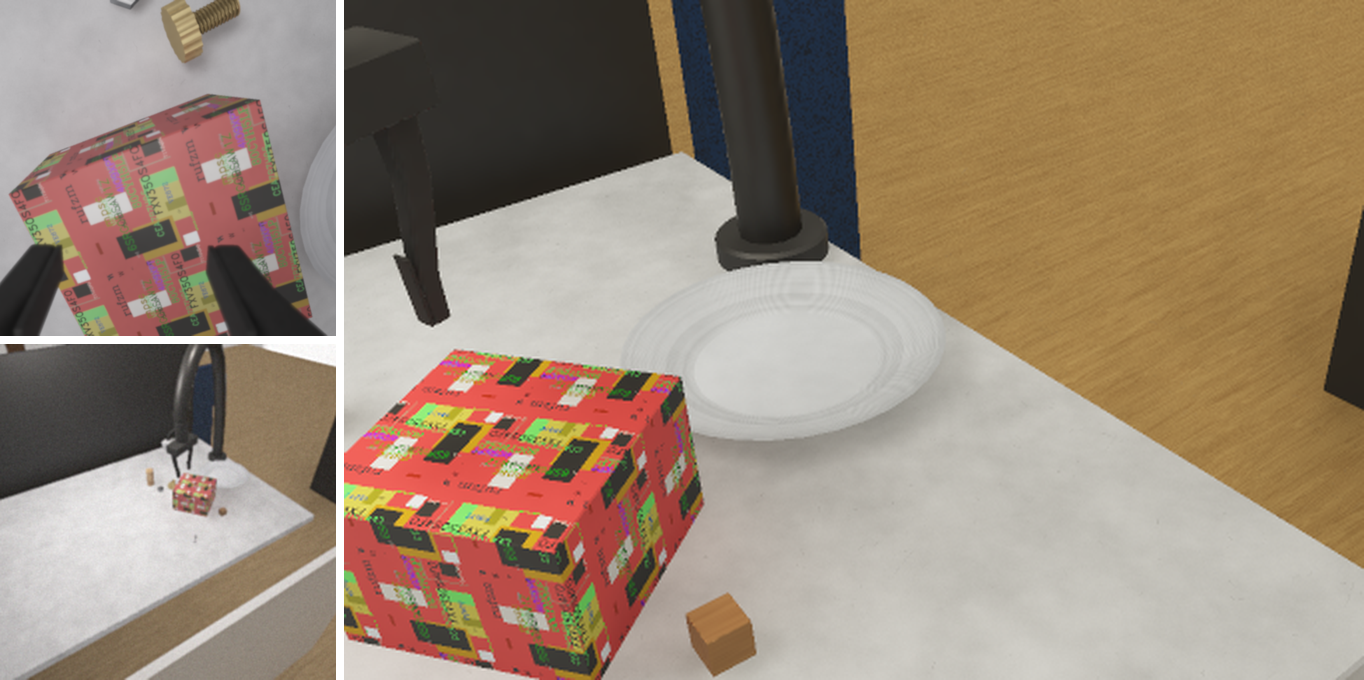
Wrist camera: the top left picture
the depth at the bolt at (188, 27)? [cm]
The camera is 17.9 centimetres from the bolt at (188, 27).

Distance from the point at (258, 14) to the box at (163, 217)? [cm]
Around 16.7 centimetres, point to point.

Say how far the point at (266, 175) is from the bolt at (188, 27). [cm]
Straight line: 10.0 centimetres.

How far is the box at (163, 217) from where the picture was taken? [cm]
That's 15.4 centimetres.

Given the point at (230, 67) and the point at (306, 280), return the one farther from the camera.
The point at (306, 280), I'd say.

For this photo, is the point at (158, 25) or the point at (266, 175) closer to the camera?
Closer: the point at (266, 175)

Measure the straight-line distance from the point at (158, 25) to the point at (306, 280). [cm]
About 26.6 centimetres.

